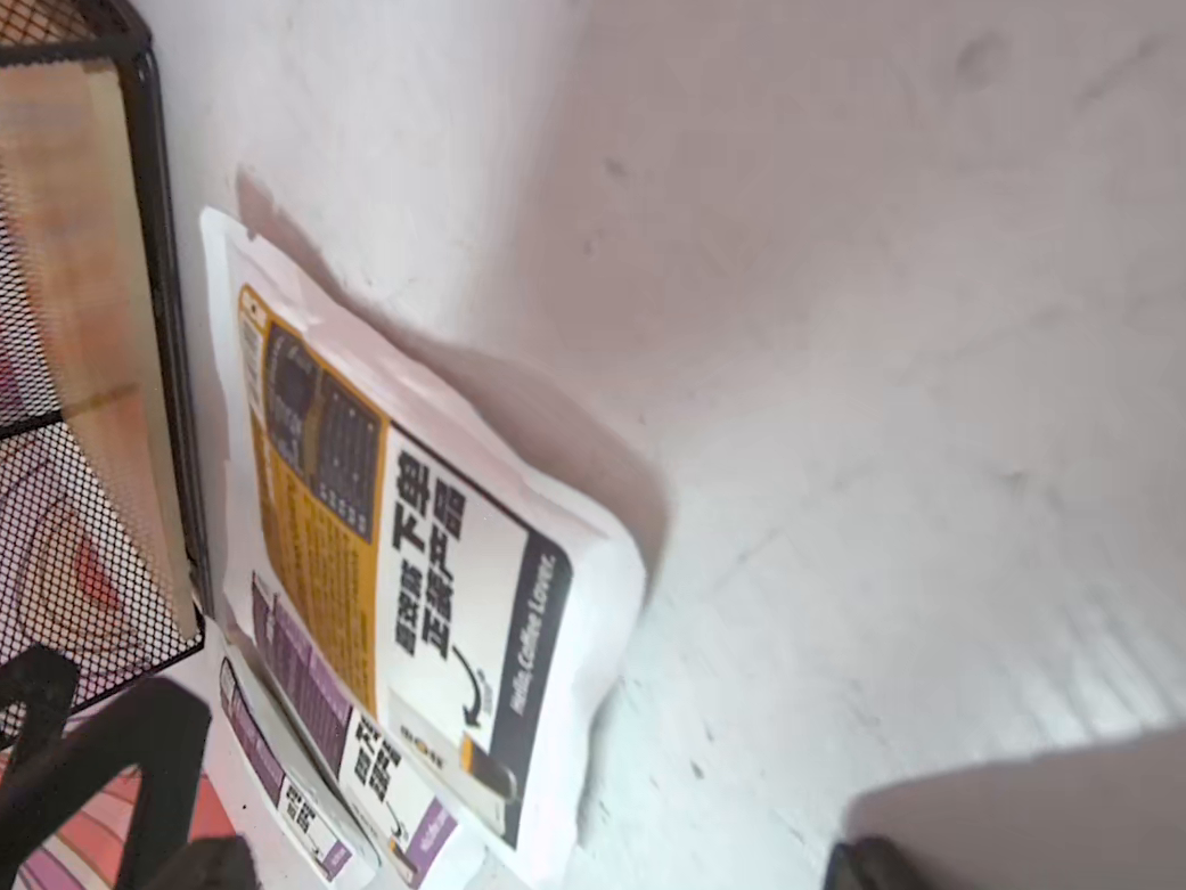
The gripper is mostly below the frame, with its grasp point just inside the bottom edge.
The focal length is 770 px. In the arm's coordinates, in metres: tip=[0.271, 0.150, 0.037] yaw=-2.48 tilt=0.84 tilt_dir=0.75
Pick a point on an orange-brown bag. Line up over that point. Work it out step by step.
Orange-brown bag: at (432, 537)
Going straight down, the gripper lands at: (723, 738)
Offset right in the picture ≈ -0.059 m
Offset up in the picture ≈ 0.007 m
Picture right, in the arm's axes = (cos(yaw), sin(yaw)) = (cos(-2.48), sin(-2.48)) = (-0.789, -0.614)
Picture up, in the arm's axes = (-sin(yaw), cos(yaw)) = (0.614, -0.789)
Move = offset right × picture right + offset up × picture up = -0.059 × (-0.789, -0.614) + 0.007 × (0.614, -0.789) = (0.051, 0.031) m
Target = tip + move = (0.271, 0.150) + (0.051, 0.031) = (0.322, 0.181) m
Length of the move = √(0.051² + 0.031²) = 0.060 m
Lined up to begin with (within 0.02 m)? 0.060 ≥ 0.02, so no
